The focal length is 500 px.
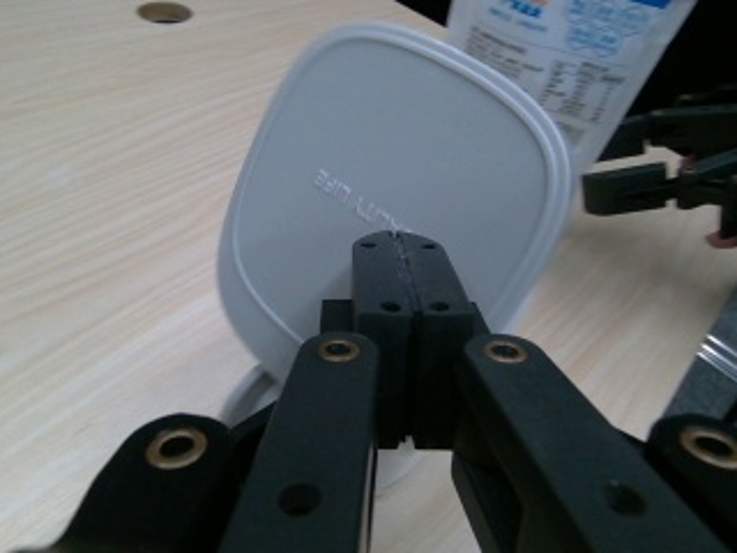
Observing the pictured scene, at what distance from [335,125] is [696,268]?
0.329 m

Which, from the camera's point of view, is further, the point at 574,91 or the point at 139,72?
the point at 139,72

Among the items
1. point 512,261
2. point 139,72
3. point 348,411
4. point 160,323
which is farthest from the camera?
point 139,72

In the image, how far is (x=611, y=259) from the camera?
0.345m

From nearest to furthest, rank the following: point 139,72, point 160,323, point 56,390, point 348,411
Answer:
point 348,411 < point 56,390 < point 160,323 < point 139,72

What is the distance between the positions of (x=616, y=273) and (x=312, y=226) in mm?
269

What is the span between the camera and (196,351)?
0.244 m

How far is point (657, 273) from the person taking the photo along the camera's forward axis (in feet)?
1.128

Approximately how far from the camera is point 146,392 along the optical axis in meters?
0.226

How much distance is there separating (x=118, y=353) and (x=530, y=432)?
0.225 metres

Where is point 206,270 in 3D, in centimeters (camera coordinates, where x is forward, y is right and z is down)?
(27.7, -9.0, -0.3)

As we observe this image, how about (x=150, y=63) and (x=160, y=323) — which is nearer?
(x=160, y=323)

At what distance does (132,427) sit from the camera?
8.44 inches

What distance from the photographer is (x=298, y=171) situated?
13.7 centimetres

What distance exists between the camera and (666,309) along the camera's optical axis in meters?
0.322

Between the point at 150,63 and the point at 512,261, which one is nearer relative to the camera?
the point at 512,261

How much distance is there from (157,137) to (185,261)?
12.0 cm

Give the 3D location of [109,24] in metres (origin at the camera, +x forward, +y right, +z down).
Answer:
(0.436, -0.229, -0.223)

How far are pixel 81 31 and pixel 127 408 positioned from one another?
1.189 feet

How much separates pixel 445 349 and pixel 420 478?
0.159 meters

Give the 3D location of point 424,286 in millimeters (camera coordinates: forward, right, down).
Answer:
(92, 10, 2)

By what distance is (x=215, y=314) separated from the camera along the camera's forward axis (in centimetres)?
25.9

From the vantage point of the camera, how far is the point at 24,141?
1.047ft
